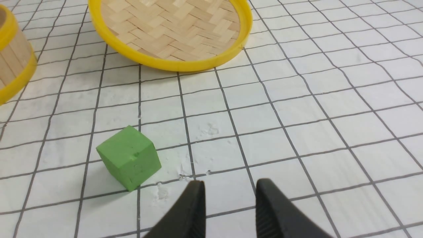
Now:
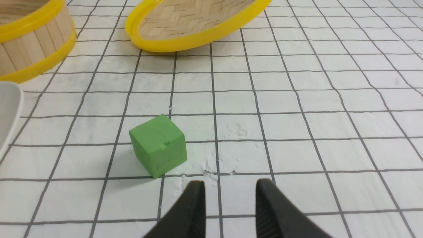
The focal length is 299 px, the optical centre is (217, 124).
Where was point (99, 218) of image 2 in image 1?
out of view
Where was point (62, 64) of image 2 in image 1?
[24, 91]
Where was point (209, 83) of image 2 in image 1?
[176, 86]
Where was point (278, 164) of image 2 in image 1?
[252, 157]
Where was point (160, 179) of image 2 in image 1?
[136, 191]
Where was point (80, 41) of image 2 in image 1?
[41, 64]
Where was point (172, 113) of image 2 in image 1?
[142, 123]
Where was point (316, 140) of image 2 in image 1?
[286, 128]
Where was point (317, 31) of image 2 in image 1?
[277, 20]
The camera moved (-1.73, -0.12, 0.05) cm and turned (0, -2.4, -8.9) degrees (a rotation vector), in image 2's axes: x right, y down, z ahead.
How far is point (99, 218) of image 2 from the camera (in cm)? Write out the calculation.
In image 1: out of view, so can't triangulate
Depth by eye ≈ 23.2 cm
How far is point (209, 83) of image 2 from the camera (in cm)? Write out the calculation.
In image 1: (176, 86)
Lens distortion: small
With the camera's turn undone = (176, 86) rotated by (0, 2.4, 8.9) degrees = (195, 81)
Disparity in x = 195 − 209 = -14 px
Pixels from centre = 195 − 217 = -22 px
Depth = (focal length × move right − pixels from centre × move ahead) / disparity = (299 × (-1.73) − (-22) × 0.05) / (-14) = (-517.27 − (-1.1)) / (-14) = -516.17 / (-14) = 36.9 cm
